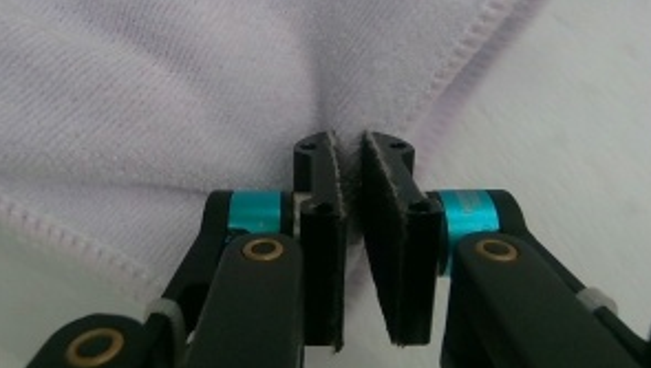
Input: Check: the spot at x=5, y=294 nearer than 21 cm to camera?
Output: yes
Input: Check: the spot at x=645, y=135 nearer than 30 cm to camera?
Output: yes
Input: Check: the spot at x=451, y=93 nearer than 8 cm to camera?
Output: no
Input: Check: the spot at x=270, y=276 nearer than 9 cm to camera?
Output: yes
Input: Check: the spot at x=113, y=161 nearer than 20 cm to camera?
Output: yes
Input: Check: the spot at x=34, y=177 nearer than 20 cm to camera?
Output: yes
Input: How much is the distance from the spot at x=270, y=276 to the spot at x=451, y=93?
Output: ~9.5 cm
